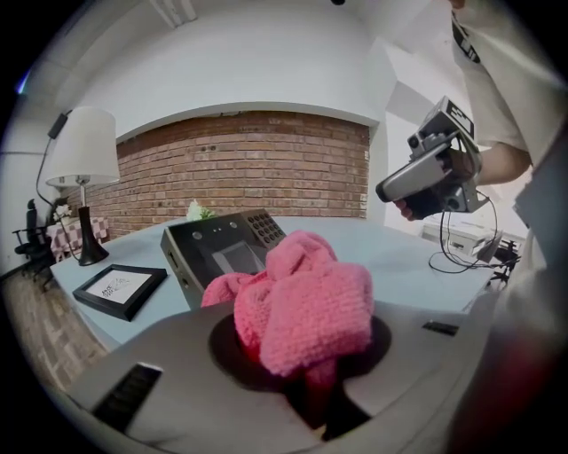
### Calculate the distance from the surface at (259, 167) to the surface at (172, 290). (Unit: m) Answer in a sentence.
A string stretched from the surface at (259, 167) to the surface at (172, 290) would measure 0.747 m.

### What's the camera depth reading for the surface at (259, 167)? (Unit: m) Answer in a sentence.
The surface at (259, 167) has a depth from the camera of 0.760 m.

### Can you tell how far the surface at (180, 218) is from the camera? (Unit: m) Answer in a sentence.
The picture puts the surface at (180, 218) at a depth of 0.693 m.

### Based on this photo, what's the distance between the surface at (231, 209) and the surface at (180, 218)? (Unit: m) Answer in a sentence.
As the crow flies, the surface at (231, 209) to the surface at (180, 218) is 0.333 m.

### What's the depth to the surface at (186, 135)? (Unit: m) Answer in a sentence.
The distance between the lens and the surface at (186, 135) is 0.659 m.

